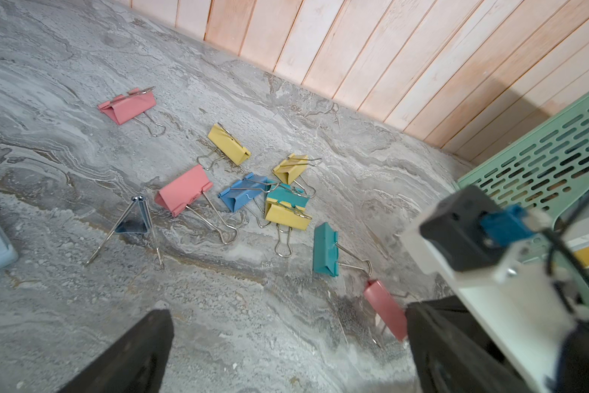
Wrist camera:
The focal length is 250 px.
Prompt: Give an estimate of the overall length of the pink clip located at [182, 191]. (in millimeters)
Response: 50 millimeters.

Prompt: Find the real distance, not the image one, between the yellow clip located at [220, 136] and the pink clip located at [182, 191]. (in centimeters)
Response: 8.6 centimeters.

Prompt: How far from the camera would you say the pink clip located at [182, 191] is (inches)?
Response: 9.3 inches.

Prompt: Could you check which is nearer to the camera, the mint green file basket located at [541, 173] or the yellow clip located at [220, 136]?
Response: The yellow clip.

